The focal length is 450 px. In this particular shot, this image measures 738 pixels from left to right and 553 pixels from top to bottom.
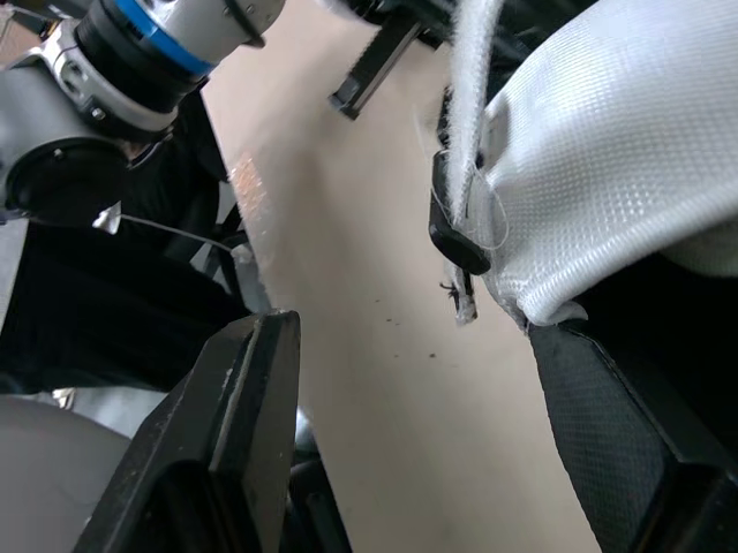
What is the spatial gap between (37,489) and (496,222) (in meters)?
0.221

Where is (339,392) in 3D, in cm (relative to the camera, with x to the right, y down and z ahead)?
(-1.2, 5.0, 19.9)

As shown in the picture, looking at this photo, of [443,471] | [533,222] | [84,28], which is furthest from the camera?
[84,28]

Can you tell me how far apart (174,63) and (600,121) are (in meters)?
0.211

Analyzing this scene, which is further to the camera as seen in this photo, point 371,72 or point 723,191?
point 371,72

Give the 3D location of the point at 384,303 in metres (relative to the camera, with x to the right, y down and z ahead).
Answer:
(0.007, 0.010, 0.198)

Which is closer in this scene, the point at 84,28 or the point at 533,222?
the point at 533,222

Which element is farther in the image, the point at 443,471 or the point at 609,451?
the point at 443,471

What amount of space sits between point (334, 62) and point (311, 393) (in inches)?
8.05

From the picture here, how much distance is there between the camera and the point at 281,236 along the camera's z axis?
0.266 m

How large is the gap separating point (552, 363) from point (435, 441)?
9.1 centimetres

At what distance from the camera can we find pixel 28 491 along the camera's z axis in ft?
0.620

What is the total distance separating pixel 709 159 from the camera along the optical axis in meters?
0.058

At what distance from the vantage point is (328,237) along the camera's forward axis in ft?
0.779

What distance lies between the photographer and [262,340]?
77mm

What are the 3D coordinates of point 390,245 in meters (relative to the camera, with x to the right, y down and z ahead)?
(0.010, -0.016, 0.206)

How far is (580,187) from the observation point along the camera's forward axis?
7.1cm

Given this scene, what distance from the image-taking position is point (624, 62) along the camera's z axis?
0.070 metres

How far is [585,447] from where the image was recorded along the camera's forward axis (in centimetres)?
7.2

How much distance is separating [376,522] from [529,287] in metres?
0.130

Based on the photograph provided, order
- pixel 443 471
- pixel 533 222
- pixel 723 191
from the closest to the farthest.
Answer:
1. pixel 723 191
2. pixel 533 222
3. pixel 443 471

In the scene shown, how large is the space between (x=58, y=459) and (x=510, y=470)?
19.9 centimetres

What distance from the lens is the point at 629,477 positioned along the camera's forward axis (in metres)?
0.061
